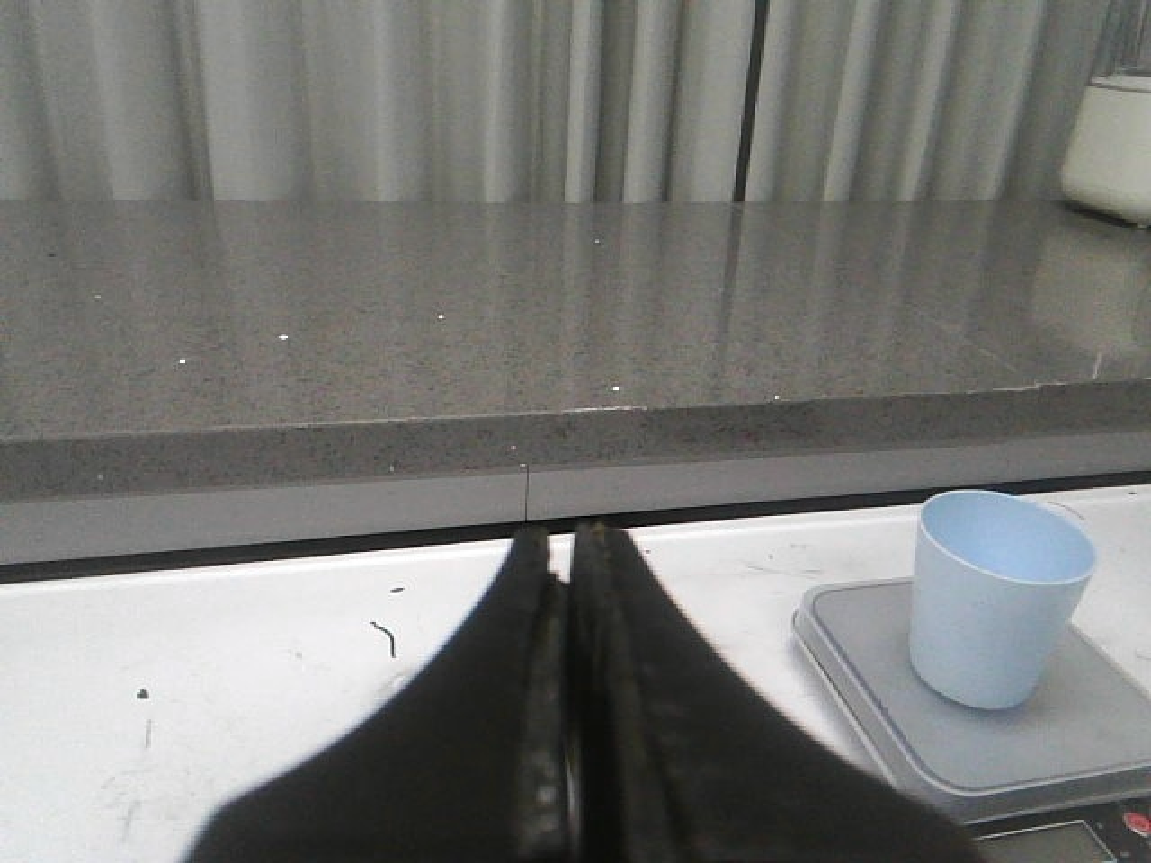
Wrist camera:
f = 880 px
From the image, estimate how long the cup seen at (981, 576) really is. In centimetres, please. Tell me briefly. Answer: Estimated 10.2 centimetres.
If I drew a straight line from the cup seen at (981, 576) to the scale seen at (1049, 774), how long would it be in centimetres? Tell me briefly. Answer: Best guess: 9.5 centimetres.
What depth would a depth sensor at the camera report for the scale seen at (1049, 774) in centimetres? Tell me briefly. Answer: Close to 39.1 centimetres.
